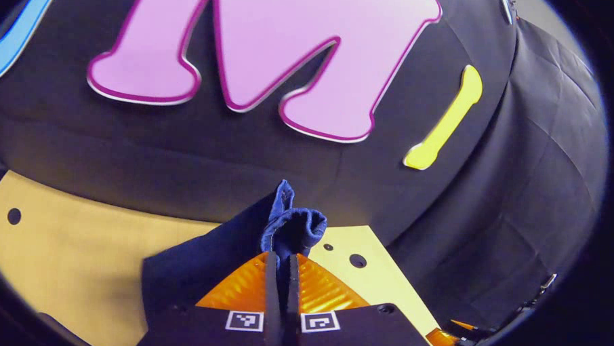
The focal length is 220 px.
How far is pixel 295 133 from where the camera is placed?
10.17 inches

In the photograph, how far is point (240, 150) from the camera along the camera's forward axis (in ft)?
0.838

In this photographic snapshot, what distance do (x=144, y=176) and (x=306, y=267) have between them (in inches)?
10.63

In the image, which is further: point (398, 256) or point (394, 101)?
point (398, 256)

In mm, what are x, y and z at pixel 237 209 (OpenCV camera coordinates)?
(-127, 78, 383)

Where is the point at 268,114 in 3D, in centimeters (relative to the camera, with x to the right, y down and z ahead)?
(-4.1, -7.1, 22.4)

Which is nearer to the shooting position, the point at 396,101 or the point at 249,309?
the point at 249,309

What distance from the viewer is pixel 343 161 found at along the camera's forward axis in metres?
0.336

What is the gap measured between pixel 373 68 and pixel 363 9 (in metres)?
0.080

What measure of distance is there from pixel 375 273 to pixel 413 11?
0.617 m

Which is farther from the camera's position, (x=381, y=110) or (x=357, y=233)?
(x=357, y=233)

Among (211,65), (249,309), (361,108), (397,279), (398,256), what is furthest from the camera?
(398,256)

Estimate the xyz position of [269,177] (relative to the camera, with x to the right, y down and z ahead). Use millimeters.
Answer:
(-55, 8, 317)

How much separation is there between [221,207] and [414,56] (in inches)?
16.10

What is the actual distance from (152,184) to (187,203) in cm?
8.1

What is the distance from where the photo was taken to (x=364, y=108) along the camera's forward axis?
25.5 centimetres

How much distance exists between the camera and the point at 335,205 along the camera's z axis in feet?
1.500

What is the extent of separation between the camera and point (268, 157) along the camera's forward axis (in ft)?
0.920

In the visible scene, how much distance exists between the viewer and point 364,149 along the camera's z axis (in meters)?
0.329

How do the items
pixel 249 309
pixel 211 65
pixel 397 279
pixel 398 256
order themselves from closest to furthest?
pixel 249 309 < pixel 211 65 < pixel 397 279 < pixel 398 256

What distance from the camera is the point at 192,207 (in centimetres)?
35.0

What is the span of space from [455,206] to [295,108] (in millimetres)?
669

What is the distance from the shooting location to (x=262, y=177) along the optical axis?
313 millimetres
